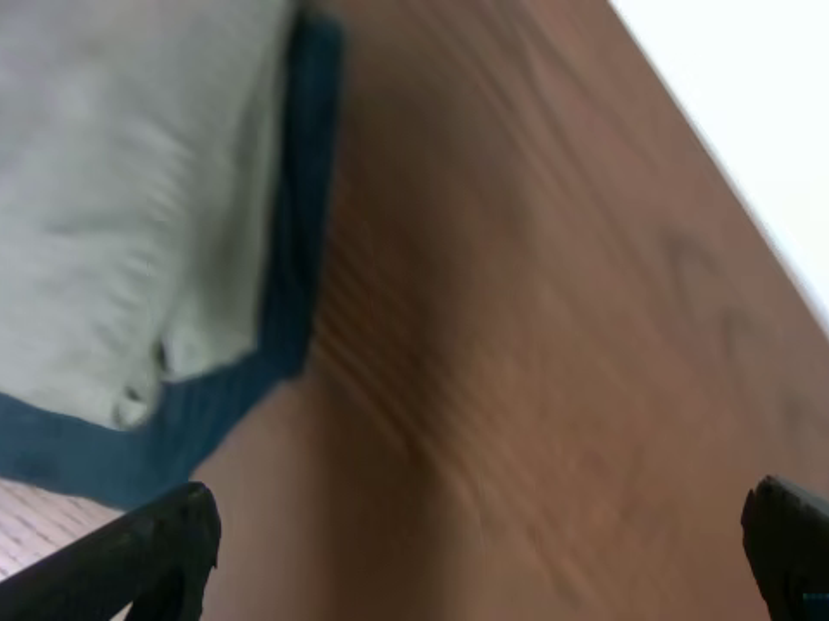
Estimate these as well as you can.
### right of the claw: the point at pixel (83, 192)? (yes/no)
No

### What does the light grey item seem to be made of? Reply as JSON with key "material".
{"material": "fabric"}

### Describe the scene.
A folded light grey cloth lies on top of a dark blue cloth at the left of a brown wood-grain surface. A plain white area fills the top right corner. Two black gripper fingers show at the lower left and lower right edges, and the picture is somewhat blurry.

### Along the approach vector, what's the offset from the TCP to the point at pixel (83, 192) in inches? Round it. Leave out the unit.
5

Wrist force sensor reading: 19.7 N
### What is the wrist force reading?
19.7 N

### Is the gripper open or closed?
It's open.

